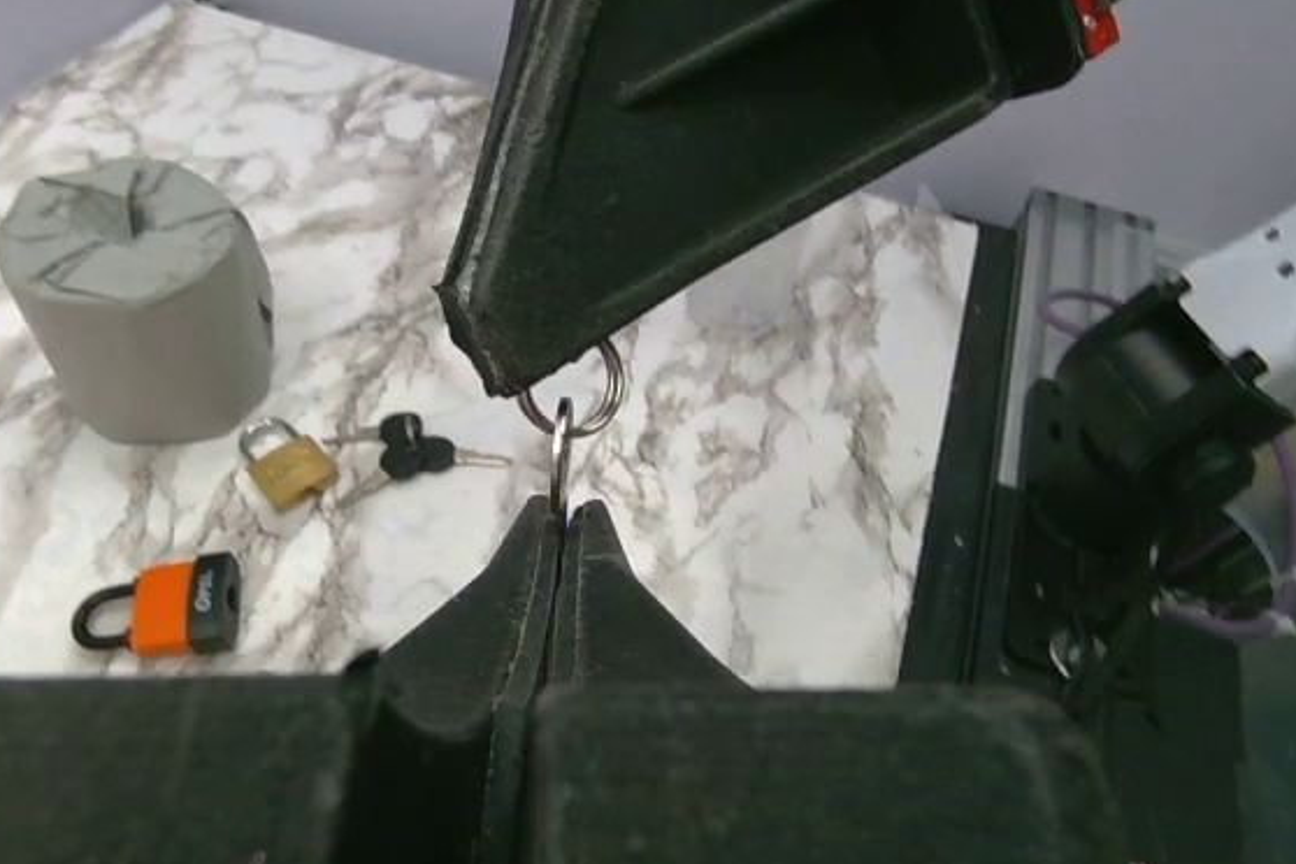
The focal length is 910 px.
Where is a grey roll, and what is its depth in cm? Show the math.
Position in the image: (133, 270)
Edge pixels: (84, 169), (217, 435)
Span in the image = √((217 - 84)² + (435 - 169)²) = 297 px
Actual span ≈ 14.7 cm
Distance = focal length · actual span / span in the image = 910 · 14.7 / 297 = 45.0 cm
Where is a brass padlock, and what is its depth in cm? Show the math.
Position in the image: (289, 472)
Edge pixels: (251, 478), (313, 442)
Span in the image = √((313 - 251)² + (478 - 442)²) = 72 px
Actual span ≈ 3.6 cm
Distance = focal length · actual span / span in the image = 910 · 3.6 / 72 = 45.5 cm
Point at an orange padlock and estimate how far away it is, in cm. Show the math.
Position in the image: (186, 605)
Edge pixels: (154, 568), (158, 656)
Span in the image = √((158 - 154)² + (656 - 568)²) = 88 px
Actual span ≈ 4.1 cm
Distance = focal length · actual span / span in the image = 910 · 4.1 / 88 = 42.4 cm
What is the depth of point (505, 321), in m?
0.11
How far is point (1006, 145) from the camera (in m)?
0.68
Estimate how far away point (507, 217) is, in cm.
10.5
